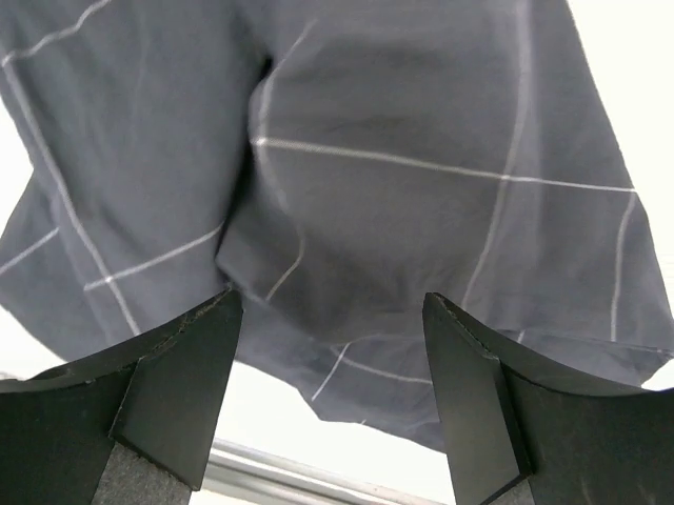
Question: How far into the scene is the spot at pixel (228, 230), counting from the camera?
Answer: 18.0 cm

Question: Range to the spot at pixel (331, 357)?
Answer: 21.3 cm

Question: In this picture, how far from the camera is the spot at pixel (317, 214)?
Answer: 16.5 cm

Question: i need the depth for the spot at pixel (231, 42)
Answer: 15.2 cm

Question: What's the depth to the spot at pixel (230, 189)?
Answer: 17.3 cm

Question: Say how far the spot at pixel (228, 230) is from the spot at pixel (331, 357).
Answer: 8.4 cm

